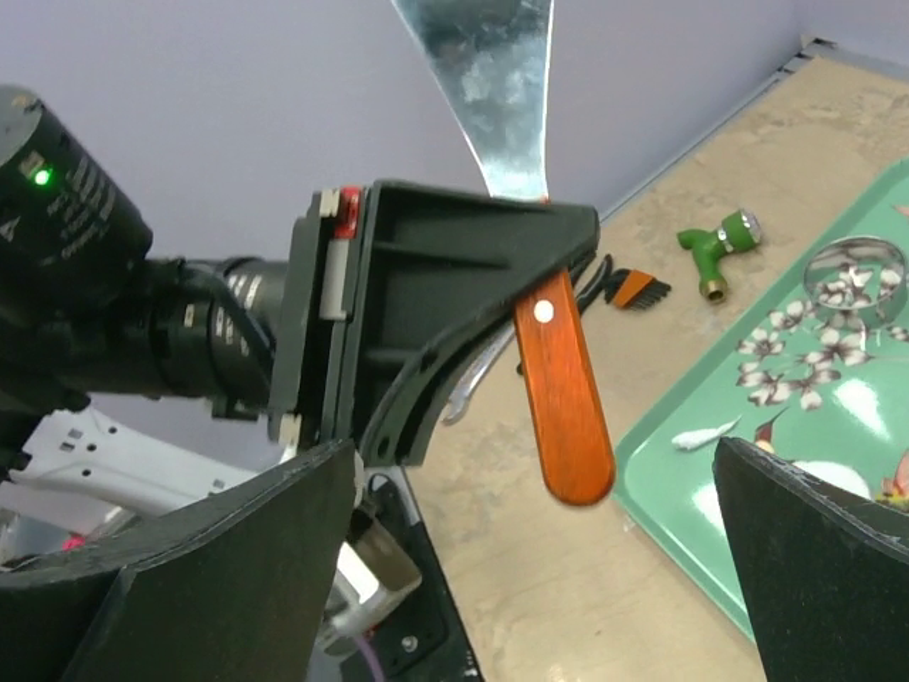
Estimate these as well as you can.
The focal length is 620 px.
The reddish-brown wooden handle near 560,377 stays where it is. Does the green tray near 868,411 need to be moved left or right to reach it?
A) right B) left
B) left
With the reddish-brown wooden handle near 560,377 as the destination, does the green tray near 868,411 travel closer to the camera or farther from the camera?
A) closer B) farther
A) closer
